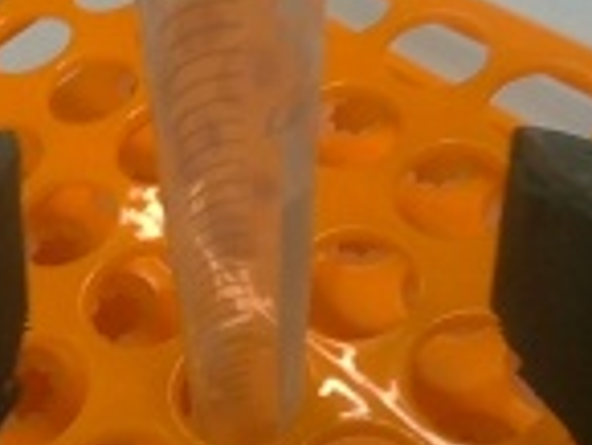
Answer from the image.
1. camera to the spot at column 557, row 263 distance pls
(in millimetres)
That's 89 millimetres.
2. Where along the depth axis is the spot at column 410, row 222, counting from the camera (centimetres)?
Somewhere near 13.7 centimetres.
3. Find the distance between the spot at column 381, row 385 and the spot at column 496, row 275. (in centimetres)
About 2.7 centimetres apart.
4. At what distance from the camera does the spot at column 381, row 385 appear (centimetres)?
I'd estimate 12.1 centimetres.
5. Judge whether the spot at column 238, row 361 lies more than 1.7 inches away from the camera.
Yes
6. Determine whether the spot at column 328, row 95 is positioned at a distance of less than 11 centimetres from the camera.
No
